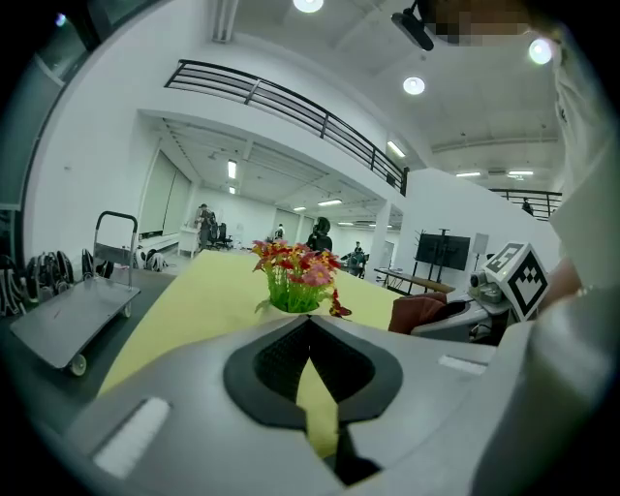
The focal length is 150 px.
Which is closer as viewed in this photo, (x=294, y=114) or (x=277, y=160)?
(x=294, y=114)

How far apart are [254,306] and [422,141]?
6977mm

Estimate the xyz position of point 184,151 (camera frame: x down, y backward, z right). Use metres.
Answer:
(-2.486, -2.819, -3.343)

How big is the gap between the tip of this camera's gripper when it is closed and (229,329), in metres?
0.231

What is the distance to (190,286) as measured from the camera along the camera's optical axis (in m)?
0.345

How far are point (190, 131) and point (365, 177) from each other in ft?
12.605

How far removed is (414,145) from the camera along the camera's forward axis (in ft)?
12.761

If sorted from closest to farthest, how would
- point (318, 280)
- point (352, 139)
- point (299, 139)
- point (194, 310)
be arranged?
point (318, 280), point (194, 310), point (299, 139), point (352, 139)

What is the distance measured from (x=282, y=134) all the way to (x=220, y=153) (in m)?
2.018

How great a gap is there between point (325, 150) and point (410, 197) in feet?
9.784

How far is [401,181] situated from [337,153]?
2727 mm

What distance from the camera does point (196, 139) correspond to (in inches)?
90.00

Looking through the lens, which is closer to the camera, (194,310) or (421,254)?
(194,310)

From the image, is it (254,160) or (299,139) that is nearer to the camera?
(299,139)

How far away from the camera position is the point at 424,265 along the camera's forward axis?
2940 mm

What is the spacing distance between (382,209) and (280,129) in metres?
3.032

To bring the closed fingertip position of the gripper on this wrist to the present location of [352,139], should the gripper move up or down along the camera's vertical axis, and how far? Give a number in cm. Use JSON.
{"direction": "up", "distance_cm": 247.7}

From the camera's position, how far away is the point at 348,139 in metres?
2.842

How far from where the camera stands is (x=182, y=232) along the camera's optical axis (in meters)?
3.402

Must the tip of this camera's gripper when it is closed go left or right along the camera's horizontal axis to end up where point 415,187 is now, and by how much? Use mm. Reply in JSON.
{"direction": "right", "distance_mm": 3093}

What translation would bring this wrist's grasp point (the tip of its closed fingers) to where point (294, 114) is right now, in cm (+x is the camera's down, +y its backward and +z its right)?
(-248.6, -210.6, -29.1)

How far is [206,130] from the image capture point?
2.012 m

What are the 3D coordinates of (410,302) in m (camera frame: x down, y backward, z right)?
(0.080, -0.167, 0.137)

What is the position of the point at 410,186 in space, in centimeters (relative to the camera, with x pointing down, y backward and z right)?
(-173.1, -372.6, 304.0)

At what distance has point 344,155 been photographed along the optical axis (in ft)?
8.592

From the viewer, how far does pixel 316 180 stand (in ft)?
12.217

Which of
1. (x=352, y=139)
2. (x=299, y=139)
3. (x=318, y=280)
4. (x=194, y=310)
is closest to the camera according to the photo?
(x=318, y=280)
